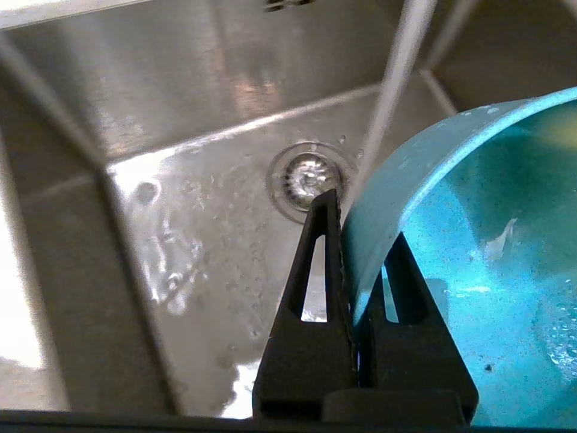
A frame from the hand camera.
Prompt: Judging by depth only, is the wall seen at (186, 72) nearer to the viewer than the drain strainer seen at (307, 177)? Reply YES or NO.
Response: YES.

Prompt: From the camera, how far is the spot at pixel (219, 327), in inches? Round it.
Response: Roughly 16 in from the viewpoint.

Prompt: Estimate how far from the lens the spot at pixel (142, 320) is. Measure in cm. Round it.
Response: I'd estimate 41 cm.

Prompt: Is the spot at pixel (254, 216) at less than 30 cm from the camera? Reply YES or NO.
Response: NO.

